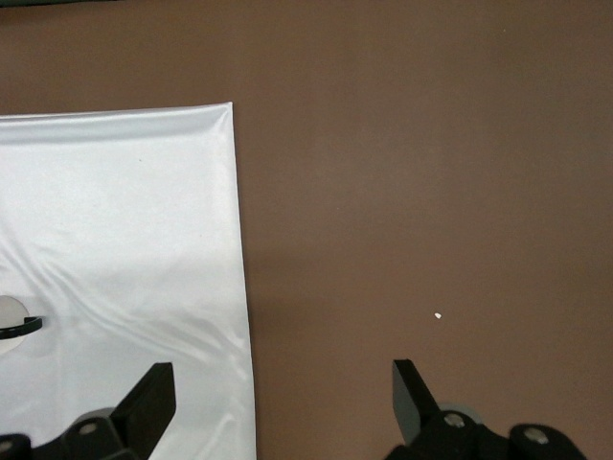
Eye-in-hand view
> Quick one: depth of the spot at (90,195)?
574 millimetres
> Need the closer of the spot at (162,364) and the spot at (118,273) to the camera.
The spot at (162,364)
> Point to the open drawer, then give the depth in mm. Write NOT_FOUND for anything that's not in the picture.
NOT_FOUND
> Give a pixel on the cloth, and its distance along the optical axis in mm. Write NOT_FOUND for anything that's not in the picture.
(125,212), 576 millimetres
